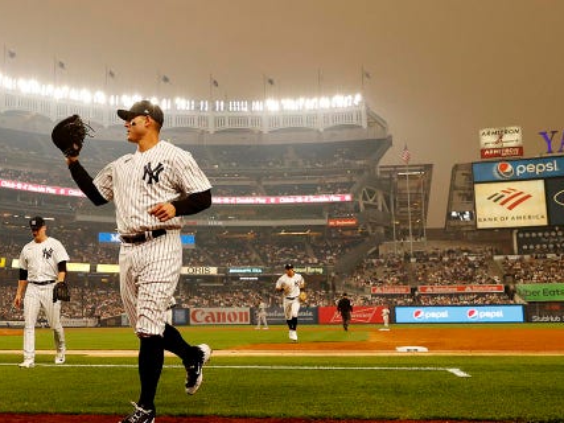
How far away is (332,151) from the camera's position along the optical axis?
73.1 m

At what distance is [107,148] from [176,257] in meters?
65.9

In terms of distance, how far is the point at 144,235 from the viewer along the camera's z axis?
4566 millimetres

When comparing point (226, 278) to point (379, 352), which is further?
point (226, 278)

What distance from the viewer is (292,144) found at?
233 ft

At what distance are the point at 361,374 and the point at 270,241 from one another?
2238 inches

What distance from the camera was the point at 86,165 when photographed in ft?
206

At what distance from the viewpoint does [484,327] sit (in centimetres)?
3085

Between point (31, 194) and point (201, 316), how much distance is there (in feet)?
87.3

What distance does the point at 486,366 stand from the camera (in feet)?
29.1

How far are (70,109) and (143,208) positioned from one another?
63780 millimetres

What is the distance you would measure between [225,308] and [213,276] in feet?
62.7

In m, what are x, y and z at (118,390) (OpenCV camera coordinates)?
(-1.77, 1.93, 6.24)

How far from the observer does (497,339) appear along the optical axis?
733 inches

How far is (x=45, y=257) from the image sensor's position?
9466 millimetres

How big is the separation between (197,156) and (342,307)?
153 feet

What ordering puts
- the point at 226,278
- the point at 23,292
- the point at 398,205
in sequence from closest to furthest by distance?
the point at 23,292 < the point at 226,278 < the point at 398,205

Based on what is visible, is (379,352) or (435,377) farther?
(379,352)

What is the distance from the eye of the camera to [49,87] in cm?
6101

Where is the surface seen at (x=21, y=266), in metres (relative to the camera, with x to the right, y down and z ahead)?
(-4.31, 0.91, 9.49)

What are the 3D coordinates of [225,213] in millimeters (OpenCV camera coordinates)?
(-6349, 218, 65335)

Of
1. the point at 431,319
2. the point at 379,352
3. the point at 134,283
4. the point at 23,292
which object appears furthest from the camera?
the point at 431,319
